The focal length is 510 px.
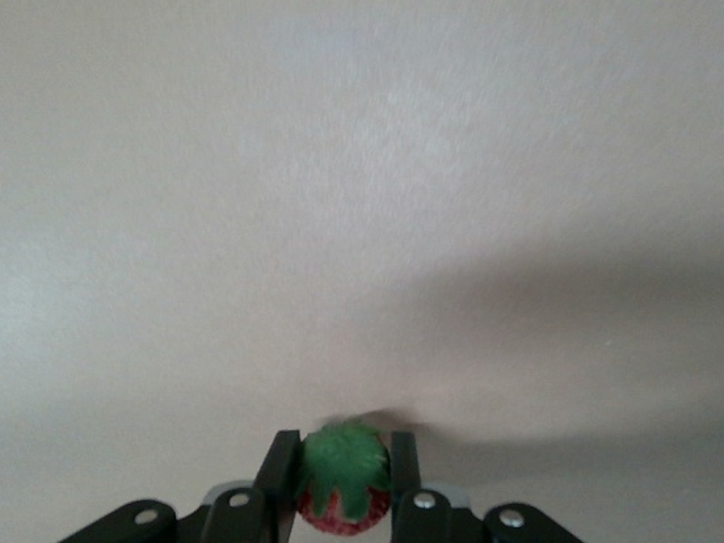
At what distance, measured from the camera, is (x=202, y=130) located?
17.8 cm

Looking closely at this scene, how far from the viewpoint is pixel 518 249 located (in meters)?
0.15

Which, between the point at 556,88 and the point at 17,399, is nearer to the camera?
the point at 556,88

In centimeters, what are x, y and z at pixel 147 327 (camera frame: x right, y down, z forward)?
(-8.2, 2.1, 19.7)

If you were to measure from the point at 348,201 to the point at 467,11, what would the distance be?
66 mm

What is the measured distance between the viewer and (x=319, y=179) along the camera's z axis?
0.17 m

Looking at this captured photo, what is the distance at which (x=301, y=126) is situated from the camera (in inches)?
6.56

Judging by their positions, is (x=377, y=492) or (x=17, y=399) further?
(x=17, y=399)

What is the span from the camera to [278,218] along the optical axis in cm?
17.4

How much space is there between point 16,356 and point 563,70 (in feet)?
0.79

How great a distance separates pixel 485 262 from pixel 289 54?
9.1 centimetres

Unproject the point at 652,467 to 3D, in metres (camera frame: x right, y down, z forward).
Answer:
(0.088, 0.059, 0.148)

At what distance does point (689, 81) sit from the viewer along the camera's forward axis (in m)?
0.13

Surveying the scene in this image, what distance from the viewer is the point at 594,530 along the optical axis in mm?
157

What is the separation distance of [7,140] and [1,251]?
45 mm

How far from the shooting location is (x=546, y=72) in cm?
14.1

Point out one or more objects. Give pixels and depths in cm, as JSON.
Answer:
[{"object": "strawberry", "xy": [342, 485], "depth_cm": 13.9}]

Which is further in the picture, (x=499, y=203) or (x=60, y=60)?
(x=60, y=60)
